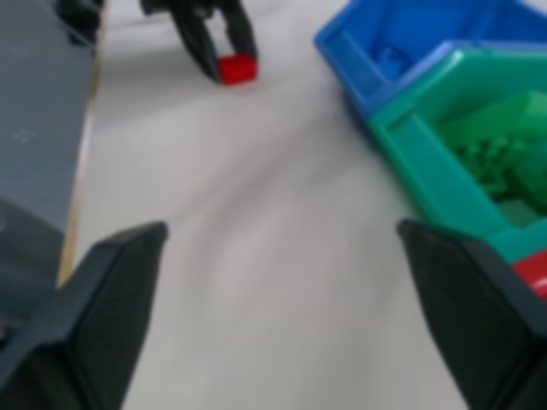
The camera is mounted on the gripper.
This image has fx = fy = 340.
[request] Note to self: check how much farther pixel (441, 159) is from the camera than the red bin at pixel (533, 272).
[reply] My estimate is 4.1 cm.
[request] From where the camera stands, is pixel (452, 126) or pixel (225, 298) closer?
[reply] The nearer one is pixel (225, 298).
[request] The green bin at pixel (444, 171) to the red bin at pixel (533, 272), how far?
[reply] Roughly 6.8 cm in a straight line.
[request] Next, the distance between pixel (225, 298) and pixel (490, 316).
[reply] ~12.8 cm
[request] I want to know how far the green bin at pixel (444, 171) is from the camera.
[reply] That's 19.4 cm.
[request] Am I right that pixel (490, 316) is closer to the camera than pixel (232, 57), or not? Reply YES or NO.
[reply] YES
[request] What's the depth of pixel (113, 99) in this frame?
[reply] About 26.8 cm from the camera.
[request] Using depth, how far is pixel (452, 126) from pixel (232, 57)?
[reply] It's about 18.5 cm.
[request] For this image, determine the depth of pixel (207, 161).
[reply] The camera is 23.4 cm from pixel (207, 161).
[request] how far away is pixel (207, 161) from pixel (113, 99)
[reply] Estimated: 10.3 cm.
